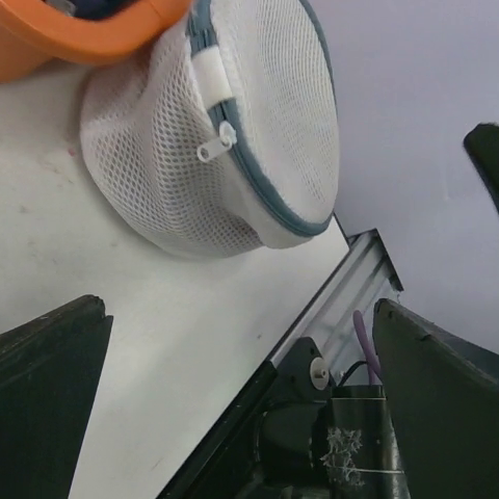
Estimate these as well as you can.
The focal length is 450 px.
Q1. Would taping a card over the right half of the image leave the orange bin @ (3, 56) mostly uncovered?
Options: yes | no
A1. yes

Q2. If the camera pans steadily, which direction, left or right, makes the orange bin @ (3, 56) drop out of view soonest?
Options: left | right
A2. right

